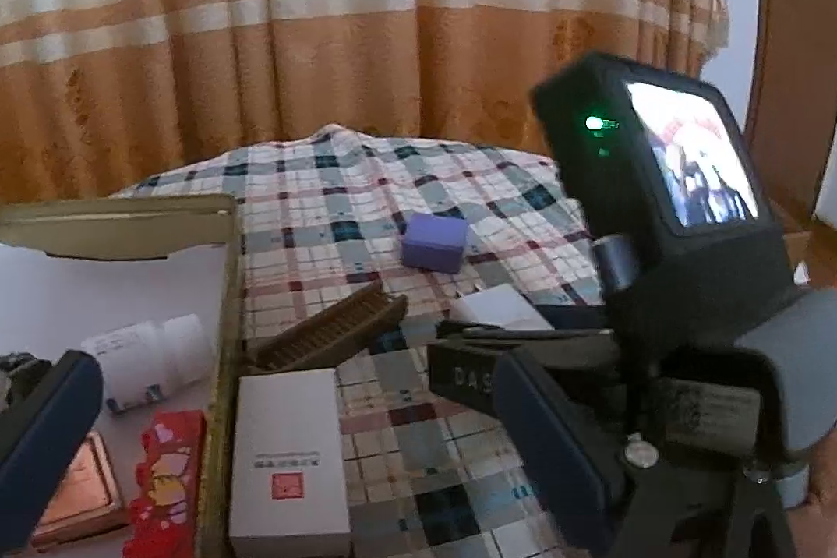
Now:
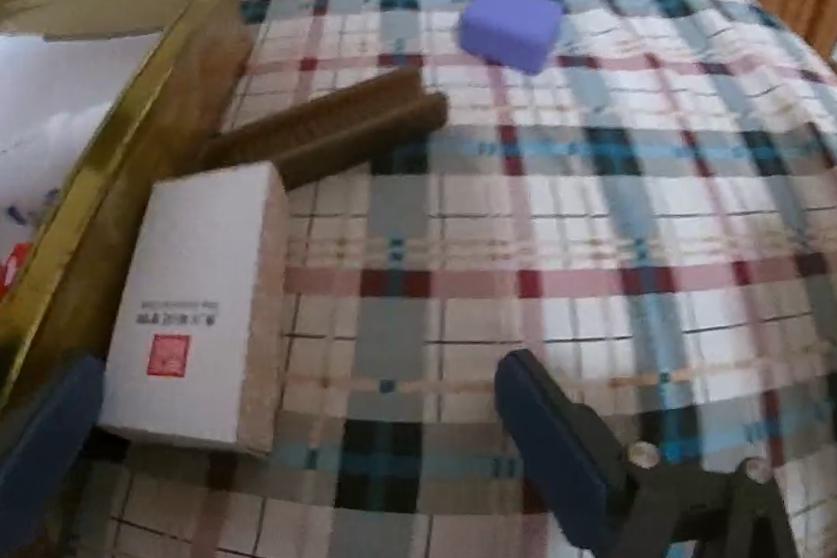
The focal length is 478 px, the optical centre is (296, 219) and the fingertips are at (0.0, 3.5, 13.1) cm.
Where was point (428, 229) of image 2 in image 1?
[421, 380]
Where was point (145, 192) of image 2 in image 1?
[236, 384]
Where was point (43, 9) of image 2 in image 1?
[47, 229]
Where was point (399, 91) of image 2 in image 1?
[375, 300]
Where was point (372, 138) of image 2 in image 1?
[366, 332]
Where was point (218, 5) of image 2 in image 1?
[238, 238]
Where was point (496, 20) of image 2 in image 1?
[423, 239]
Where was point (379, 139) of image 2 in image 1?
[370, 332]
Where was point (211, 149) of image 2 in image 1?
[258, 352]
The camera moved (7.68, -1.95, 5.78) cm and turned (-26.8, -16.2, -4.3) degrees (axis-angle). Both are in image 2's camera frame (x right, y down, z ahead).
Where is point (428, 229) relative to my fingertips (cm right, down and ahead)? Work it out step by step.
In image 1: (421, 380)
Lens distortion: small
Corrected for the turn = (421, 380) rotated by (26.8, 16.2, 4.3) degrees = (567, 169)
Disparity in x = 567 - 428 = 139 px
Pixels from centre = 567 - 296 = 271 px
Depth = (focal length · move right - pixels from centre · move ahead) / disparity = (478 · 7.68 - 271 · 5.78) / 139 = (3671.04 - 1566.38) / 139 = 2104.66 / 139 = 15.1 cm
Right of the camera = (x - centre x) · depth / focal length = (428 - 296) · 15.1 / 478 = 4.2 cm
Down from the camera = (y - centre y) · depth / focal length = (229 - 219) · 15.1 / 478 = 0.3 cm
Offset = (right, down, depth) - fingertips = (4.2, 0.3, 15.1) - (0.0, 3.5, 13.1) = (4.2, -3.2, 2.0) cm
Between the fingers? no
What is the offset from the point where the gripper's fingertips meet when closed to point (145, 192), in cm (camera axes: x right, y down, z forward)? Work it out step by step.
In image 1: (236, 384)
Lens distortion: small
Corrected for the turn = (236, 384) rotated by (26.8, 16.2, 4.3) degrees = (371, 153)
Disparity in x = 371 - 145 = 226 px
Pixels from centre = 371 - 296 = 75 px
Depth = (focal length · move right - pixels from centre · move ahead) / disparity = (478 · 7.68 - 75 · 5.78) / 226 = (3671.04 - 433.5) / 226 = 3237.54 / 226 = 14.3 cm
Right of the camera ≈ -4.7 cm
Down from the camera ≈ -0.9 cm
Offset = (right, down, depth) - fingertips = (-4.7, -0.9, 14.3) - (0.0, 3.5, 13.1) = (-4.7, -4.4, 1.2) cm
Between the fingers? no
